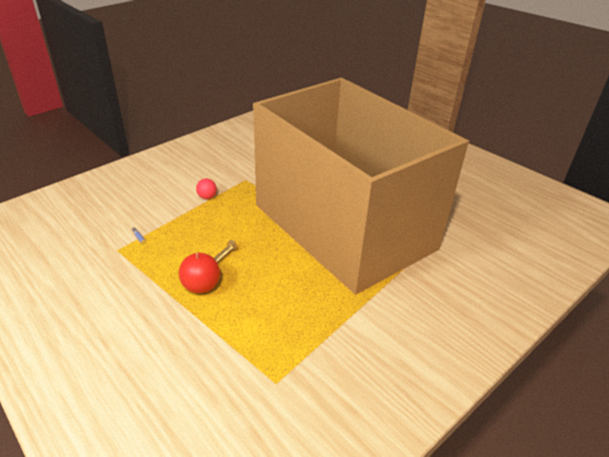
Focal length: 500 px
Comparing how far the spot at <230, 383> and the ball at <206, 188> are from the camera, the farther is the ball at <206, 188>.
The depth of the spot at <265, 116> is 856 mm.
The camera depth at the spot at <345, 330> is 769 mm.
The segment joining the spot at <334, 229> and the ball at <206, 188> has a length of 316 mm.
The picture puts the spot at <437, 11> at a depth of 2156 mm.
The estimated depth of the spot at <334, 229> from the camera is 807 mm.
